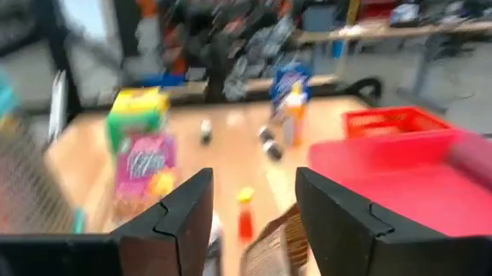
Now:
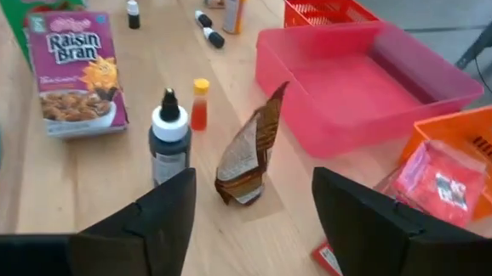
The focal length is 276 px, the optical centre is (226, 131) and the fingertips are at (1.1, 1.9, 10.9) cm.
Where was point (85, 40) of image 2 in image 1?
[154, 160]
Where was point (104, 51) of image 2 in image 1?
[166, 168]
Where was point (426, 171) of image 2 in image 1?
out of view
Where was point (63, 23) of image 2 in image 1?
[141, 146]
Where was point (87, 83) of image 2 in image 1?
[147, 194]
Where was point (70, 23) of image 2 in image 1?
[146, 146]
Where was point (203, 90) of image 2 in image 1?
[245, 200]
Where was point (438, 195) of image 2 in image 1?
out of view
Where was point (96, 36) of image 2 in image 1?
[163, 157]
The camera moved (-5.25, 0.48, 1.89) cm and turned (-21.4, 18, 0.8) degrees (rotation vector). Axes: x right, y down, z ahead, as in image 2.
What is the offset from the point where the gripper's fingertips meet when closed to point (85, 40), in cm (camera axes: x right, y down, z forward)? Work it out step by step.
In image 1: (154, 160)
Lens distortion: small
Corrected for the turn = (154, 160) rotated by (21.4, -18, -0.8) degrees = (44, 52)
Parallax in x = 44 − 85 = -41 px
Pixels from centre = 44 − 226 = -182 px
Depth = (focal length × move right − pixels from centre × move ahead) / parallax = (276 × (-5.25) − (-182) × 1.89) / (-41) = (-1449 − (-343.98)) / (-41) = -1105.02 / (-41) = 27.0 cm
Right of the camera ≈ -13.9 cm
Down from the camera ≈ -9.0 cm
Offset = (right, down, depth) − fingertips = (-13.9, -9.0, 27.0) − (1.1, 1.9, 10.9) = (-15.0, -10.9, 16.1) cm
Between the fingers? no
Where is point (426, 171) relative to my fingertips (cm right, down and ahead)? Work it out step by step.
In image 1: out of view, so can't triangulate
Depth by eye ≈ 17.9 cm
Right of the camera = (x − centre x) × depth / focal length = (426 − 226) × 17.9 / 276 = 13.0 cm
Down from the camera = (y − centre y) × depth / focal length = (171 − 131) × 17.9 / 276 = 2.6 cm
Offset = (right, down, depth) − fingertips = (13.0, 2.6, 17.9) − (1.1, 1.9, 10.9) = (11.9, 0.7, 7.0) cm
Between the fingers? no
